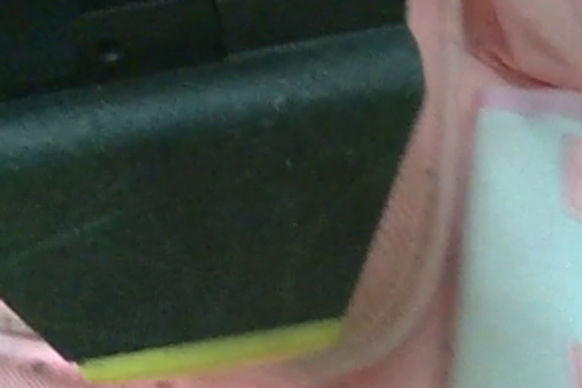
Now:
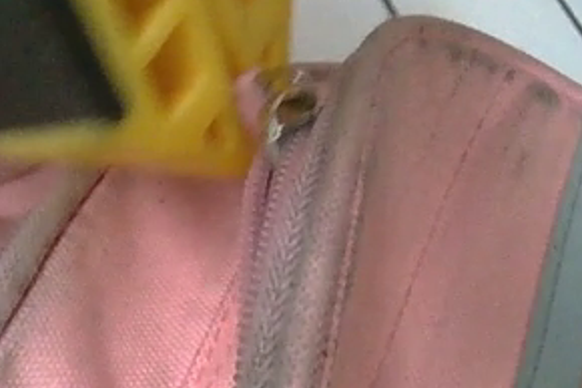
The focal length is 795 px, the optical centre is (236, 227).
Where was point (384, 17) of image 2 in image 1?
out of view
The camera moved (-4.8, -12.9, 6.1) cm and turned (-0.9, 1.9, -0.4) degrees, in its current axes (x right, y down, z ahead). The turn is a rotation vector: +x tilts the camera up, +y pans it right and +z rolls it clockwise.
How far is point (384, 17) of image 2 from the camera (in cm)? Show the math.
In image 1: out of view, so can't triangulate
Depth by eye ≈ 34.2 cm
